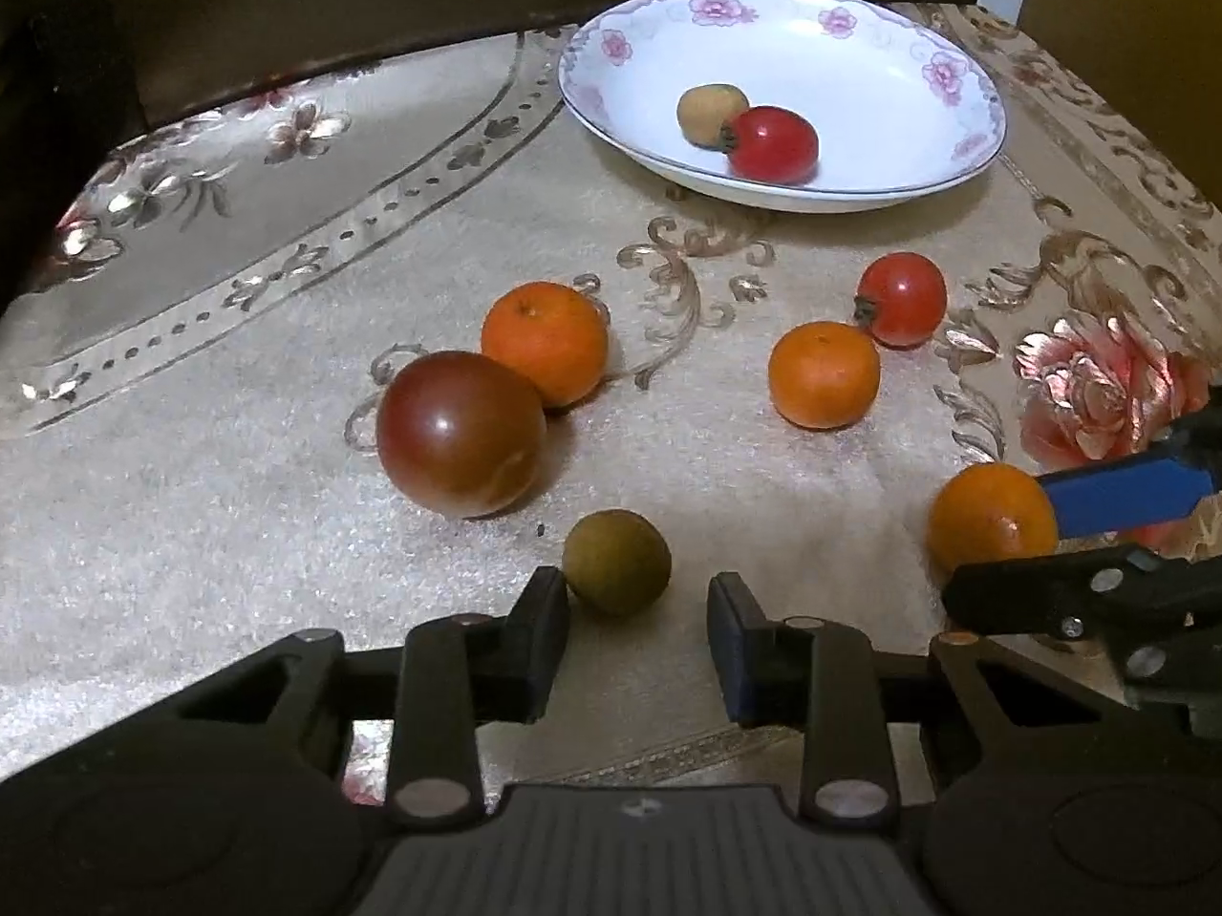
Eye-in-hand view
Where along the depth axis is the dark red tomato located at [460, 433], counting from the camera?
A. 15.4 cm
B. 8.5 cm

A.

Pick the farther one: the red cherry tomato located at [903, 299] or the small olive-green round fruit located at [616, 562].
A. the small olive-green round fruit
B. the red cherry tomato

B.

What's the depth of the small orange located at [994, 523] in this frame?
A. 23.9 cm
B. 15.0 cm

B.

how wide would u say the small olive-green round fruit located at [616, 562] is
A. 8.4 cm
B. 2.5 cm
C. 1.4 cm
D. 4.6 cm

B.

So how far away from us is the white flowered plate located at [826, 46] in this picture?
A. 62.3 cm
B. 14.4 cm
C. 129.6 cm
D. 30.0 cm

D.

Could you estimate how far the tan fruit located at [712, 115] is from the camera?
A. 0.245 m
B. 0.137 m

A.

